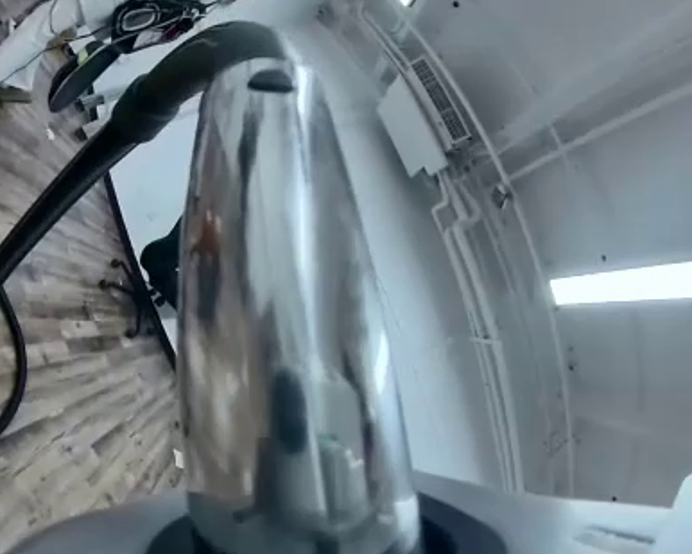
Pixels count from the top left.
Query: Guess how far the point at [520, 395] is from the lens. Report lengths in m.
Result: I'd say 2.76 meters.
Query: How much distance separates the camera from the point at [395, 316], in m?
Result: Its depth is about 2.72 meters.
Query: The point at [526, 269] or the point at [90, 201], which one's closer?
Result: The point at [90, 201] is closest.
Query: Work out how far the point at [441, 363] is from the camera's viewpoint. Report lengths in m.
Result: Depth: 2.82 meters.
